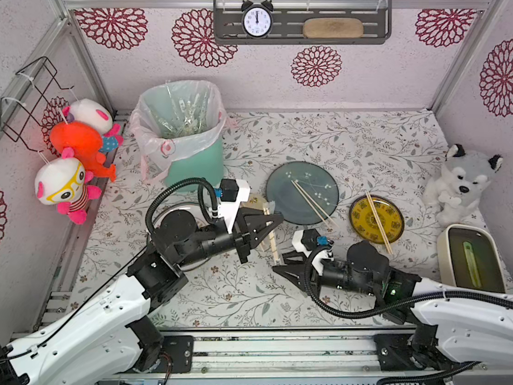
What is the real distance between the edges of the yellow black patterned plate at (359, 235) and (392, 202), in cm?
14.2
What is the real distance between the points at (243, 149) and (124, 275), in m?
0.637
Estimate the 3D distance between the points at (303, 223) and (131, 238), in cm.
47.4
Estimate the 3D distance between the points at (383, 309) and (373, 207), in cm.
38.4
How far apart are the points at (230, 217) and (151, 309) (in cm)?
19.5
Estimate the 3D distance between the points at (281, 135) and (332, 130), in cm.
17.9
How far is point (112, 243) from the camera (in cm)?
92.6
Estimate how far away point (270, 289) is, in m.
0.850
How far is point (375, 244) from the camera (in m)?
0.914
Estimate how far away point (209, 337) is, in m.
0.787
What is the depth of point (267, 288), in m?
0.851
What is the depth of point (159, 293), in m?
0.550
